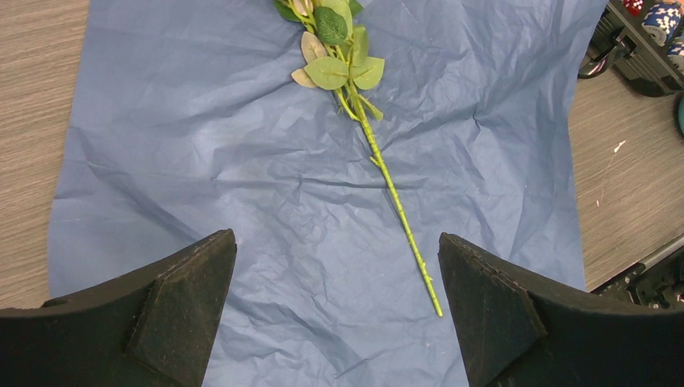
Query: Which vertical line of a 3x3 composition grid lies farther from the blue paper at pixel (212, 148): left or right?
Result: right
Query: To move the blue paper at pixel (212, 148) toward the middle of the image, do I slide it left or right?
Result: right
